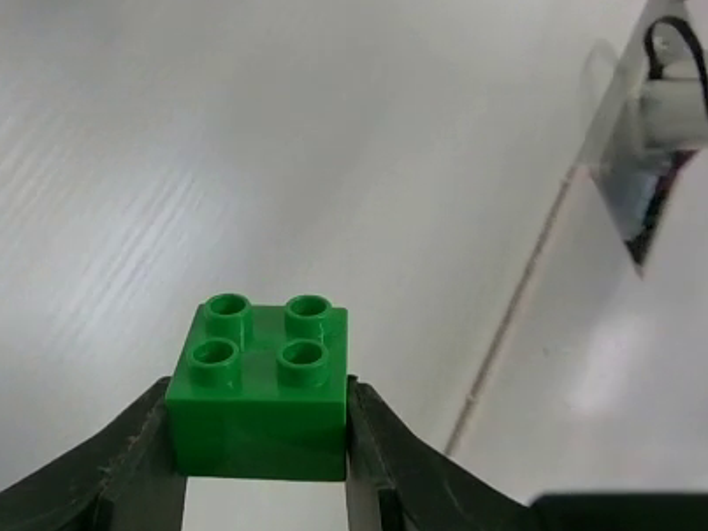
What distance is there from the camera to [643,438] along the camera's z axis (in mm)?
580

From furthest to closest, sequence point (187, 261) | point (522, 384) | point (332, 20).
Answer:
point (522, 384), point (332, 20), point (187, 261)

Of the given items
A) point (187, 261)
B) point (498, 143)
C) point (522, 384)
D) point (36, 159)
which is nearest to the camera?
point (36, 159)

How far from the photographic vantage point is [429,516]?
0.246ft

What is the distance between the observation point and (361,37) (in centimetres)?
32.0

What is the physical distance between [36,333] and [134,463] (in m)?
0.138

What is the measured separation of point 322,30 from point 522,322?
221mm

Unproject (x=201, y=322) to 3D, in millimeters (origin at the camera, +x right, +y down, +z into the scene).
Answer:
(-31, 11, 136)

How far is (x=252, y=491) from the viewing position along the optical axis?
0.915 ft

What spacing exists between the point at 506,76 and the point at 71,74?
0.871ft

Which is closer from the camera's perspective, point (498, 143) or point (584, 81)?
point (498, 143)

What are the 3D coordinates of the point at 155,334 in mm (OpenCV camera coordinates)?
(-72, 25, 244)

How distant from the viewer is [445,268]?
14.68 inches

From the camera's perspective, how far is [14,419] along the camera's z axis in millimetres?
206

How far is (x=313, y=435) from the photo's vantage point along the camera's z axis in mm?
119

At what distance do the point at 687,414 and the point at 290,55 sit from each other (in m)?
0.547

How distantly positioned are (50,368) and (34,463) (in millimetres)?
31

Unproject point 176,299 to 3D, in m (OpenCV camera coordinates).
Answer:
(-0.066, 0.013, 0.250)

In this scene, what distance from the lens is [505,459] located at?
16.55 inches

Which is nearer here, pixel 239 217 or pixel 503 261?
pixel 239 217

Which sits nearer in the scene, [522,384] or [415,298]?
[415,298]

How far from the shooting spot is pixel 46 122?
0.700ft

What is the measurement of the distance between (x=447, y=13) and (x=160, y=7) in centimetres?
17.3
